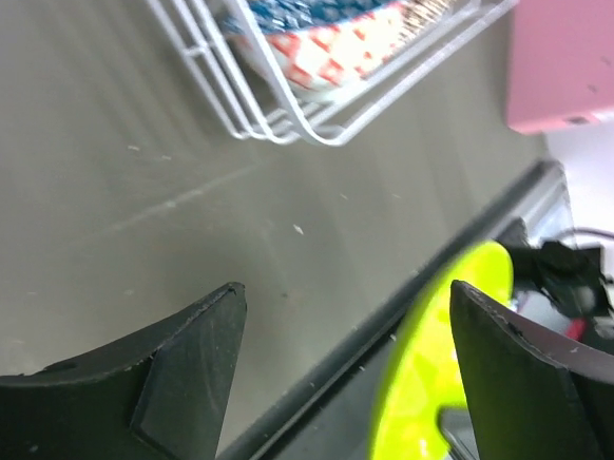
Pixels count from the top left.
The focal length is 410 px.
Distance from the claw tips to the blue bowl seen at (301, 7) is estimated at 0.236 meters.
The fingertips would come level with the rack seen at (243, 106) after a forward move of 0.196 meters.
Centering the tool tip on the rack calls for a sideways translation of 0.079 meters left.
